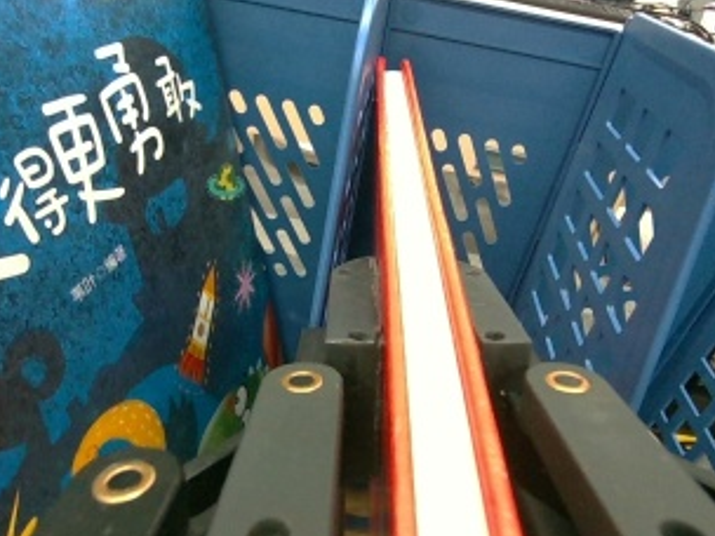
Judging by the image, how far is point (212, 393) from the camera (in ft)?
0.637

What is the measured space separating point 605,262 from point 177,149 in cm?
14.0

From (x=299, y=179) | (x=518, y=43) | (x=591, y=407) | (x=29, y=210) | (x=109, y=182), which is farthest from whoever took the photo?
(x=299, y=179)

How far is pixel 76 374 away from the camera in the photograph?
0.124 m

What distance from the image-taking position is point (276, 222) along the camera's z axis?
0.765 feet

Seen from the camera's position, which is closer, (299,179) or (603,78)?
(603,78)

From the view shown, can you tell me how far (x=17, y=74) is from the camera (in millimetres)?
105

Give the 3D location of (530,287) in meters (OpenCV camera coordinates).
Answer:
(0.073, 0.008, 0.216)

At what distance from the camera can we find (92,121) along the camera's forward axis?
0.416 feet

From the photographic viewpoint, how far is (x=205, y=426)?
0.622 feet

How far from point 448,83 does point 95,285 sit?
137mm

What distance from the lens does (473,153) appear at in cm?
20.4

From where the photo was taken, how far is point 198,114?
6.96 inches

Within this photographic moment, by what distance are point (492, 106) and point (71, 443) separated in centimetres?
17.3

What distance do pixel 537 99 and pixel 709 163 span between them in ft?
0.283

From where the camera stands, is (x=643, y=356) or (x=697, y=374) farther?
(x=697, y=374)

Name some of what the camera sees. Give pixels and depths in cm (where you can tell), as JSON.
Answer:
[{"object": "thin book", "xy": [436, 339]}, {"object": "blue picture book", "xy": [41, 222], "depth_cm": 11.2}]

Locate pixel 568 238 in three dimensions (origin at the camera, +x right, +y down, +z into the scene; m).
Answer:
(0.077, -0.011, 0.185)
